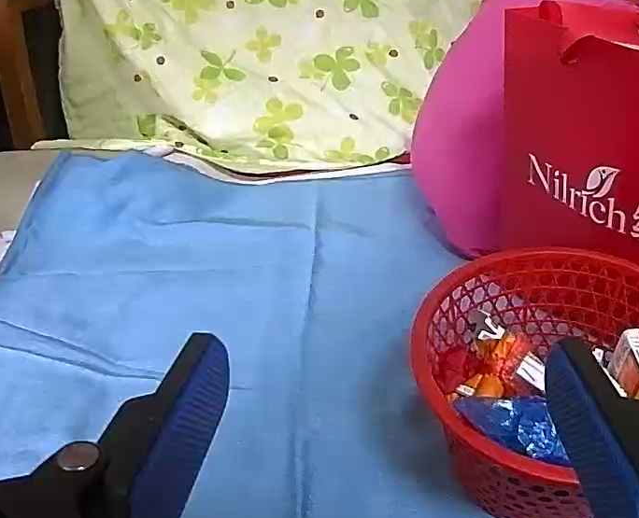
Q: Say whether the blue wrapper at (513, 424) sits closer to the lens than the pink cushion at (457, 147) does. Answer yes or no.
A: Yes.
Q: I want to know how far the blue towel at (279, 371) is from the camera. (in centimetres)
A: 57.4 centimetres.
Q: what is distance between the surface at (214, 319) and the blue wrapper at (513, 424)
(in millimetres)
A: 414 millimetres.
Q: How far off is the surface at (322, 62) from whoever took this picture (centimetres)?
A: 113.6 centimetres.
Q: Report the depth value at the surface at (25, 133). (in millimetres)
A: 1160 millimetres.
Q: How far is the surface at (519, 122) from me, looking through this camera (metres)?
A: 0.521 metres.
